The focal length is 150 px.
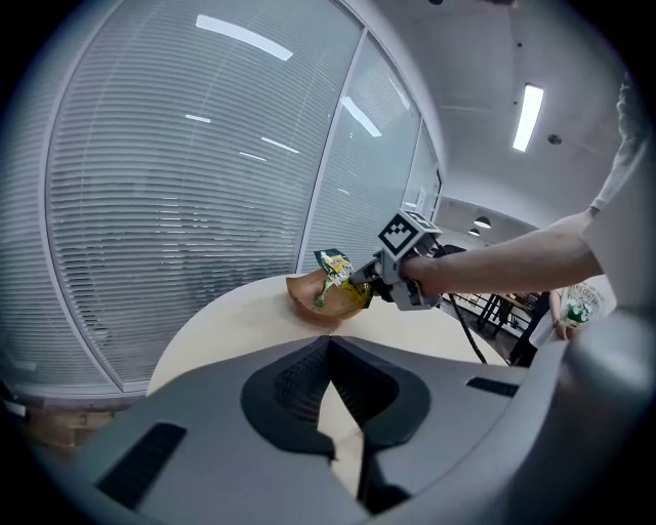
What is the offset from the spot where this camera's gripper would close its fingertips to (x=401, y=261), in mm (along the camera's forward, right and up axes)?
(121, 107, 54)

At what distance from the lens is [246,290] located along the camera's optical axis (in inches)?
17.68

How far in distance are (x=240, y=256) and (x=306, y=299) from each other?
14.38 inches

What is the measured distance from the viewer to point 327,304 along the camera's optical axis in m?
0.47

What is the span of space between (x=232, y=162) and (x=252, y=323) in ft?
1.77

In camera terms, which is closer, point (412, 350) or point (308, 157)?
point (412, 350)

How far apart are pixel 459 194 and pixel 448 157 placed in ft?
2.55

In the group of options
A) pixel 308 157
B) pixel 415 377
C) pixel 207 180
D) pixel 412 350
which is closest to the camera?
pixel 415 377

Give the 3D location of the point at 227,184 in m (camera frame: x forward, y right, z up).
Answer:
(0.463, -0.364, 0.282)

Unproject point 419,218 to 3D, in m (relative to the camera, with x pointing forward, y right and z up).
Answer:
(0.233, 0.153, 0.073)

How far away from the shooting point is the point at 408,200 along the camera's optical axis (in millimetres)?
1529

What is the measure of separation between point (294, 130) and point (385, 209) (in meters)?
0.97

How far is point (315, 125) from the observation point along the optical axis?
573mm

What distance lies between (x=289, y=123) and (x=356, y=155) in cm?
44.1

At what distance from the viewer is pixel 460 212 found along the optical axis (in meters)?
2.81

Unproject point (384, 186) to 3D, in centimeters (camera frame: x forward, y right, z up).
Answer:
(111.4, 44.8, 60.6)

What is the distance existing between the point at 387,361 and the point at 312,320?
14.29 inches

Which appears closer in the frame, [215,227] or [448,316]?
[215,227]

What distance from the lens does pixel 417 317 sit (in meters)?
0.54

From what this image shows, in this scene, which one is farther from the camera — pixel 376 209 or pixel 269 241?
pixel 376 209

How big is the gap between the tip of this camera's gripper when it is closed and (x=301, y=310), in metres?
0.27

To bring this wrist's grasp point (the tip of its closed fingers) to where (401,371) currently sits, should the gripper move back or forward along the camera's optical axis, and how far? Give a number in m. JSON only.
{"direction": "back", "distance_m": 0.055}

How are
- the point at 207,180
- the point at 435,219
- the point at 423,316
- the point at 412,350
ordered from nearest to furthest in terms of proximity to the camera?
the point at 412,350
the point at 207,180
the point at 423,316
the point at 435,219

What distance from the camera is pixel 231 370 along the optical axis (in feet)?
0.17

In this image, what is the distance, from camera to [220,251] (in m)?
0.54

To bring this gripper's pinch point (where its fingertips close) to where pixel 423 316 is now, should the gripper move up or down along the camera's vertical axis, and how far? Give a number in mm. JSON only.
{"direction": "down", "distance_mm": 170}

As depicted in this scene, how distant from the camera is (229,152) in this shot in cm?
41.9
